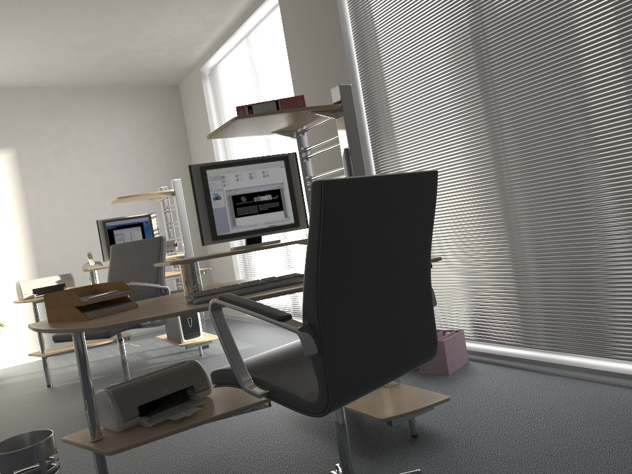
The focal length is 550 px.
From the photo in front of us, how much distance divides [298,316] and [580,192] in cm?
318

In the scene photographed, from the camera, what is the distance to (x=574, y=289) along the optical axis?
8.82ft

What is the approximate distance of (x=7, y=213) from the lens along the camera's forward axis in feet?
19.4

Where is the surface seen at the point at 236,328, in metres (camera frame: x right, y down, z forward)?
(-0.85, 0.97, 5.85)

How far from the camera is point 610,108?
7.88ft

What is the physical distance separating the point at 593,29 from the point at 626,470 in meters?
1.81

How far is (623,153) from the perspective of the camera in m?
2.39

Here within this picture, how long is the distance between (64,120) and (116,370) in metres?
3.17

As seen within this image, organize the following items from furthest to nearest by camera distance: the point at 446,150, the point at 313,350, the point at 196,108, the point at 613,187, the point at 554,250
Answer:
the point at 196,108 → the point at 446,150 → the point at 554,250 → the point at 613,187 → the point at 313,350

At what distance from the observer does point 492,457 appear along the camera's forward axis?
1992mm

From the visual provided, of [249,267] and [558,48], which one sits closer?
[558,48]

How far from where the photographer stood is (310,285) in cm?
136

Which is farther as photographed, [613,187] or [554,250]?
[554,250]

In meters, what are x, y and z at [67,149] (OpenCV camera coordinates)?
(-2.84, -1.00, 6.25)

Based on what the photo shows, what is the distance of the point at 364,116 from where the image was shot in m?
3.92

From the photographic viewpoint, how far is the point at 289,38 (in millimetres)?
4494

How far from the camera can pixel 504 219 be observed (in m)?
2.99

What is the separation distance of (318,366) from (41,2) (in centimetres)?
416

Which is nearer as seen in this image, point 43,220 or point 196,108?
point 43,220

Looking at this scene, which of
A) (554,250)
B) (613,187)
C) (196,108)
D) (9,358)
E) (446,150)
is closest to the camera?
(613,187)

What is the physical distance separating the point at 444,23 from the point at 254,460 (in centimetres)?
253

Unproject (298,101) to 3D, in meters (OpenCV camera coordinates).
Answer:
(-0.08, -0.63, 2.53)

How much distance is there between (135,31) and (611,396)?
15.7 feet
